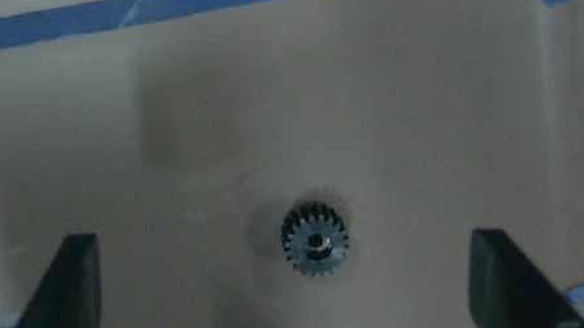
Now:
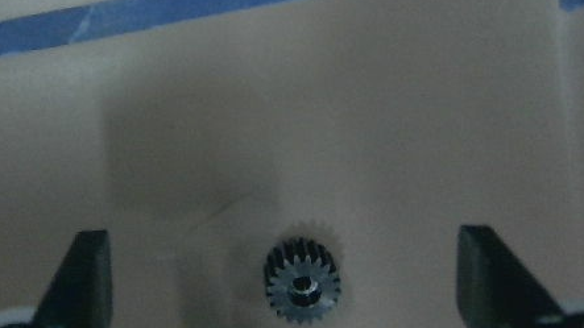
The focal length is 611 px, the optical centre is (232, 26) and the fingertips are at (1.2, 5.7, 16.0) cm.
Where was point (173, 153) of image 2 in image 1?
[204, 126]
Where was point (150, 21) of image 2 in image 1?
[190, 9]
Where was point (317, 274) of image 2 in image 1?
[328, 232]
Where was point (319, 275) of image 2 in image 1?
[331, 233]
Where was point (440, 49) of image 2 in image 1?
[439, 38]
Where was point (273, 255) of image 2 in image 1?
[290, 216]
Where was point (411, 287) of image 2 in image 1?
[411, 247]
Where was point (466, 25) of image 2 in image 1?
[461, 17]
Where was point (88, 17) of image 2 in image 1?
[136, 5]
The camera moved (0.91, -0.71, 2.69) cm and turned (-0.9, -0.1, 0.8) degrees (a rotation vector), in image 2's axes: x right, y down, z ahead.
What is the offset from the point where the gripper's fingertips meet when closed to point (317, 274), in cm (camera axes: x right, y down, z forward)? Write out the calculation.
Match in image 1: (328, 232)
Lens distortion: small
Corrected for the turn = (328, 232) rotated by (0.9, 0.1, -0.8) degrees = (331, 220)
Shift in y = 220 - 274 = -54 px
Pixels from centre = 220 - 26 = 194 px
Depth = (focal length * move down - pixels from centre * move ahead) / shift = (611 * (-0.71) - 194 * 2.69) / (-54) = (-433.81 - 521.86) / (-54) = -955.67 / (-54) = 17.7 cm
Right of the camera = (x - centre x) * depth / focal length = (317 - 232) * 17.7 / 611 = 2.5 cm
Down from the camera = (y - centre y) * depth / focal length = (274 - 26) * 17.7 / 611 = 7.2 cm
From the fingertips = (right, down, depth) - fingertips = (2.5, 7.2, 17.7) - (1.2, 5.7, 16.0) = (1.3, 1.5, 1.7) cm
Would closing now pinch that exact spot? no
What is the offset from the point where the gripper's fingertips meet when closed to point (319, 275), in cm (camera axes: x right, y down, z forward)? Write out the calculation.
Match in image 1: (331, 233)
Lens distortion: small
Corrected for the turn = (331, 233) rotated by (0.9, 0.1, -0.8) degrees = (334, 221)
Shift in y = 221 - 275 = -54 px
Pixels from centre = 221 - 26 = 195 px
Depth = (focal length * move down - pixels from centre * move ahead) / shift = (611 * (-0.71) - 195 * 2.69) / (-54) = (-433.81 - 524.55) / (-54) = -958.36 / (-54) = 17.7 cm
Right of the camera = (x - centre x) * depth / focal length = (319 - 232) * 17.7 / 611 = 2.5 cm
Down from the camera = (y - centre y) * depth / focal length = (275 - 26) * 17.7 / 611 = 7.2 cm
From the fingertips = (right, down, depth) - fingertips = (2.5, 7.2, 17.7) - (1.2, 5.7, 16.0) = (1.3, 1.5, 1.7) cm
Would closing now pinch that exact spot? no
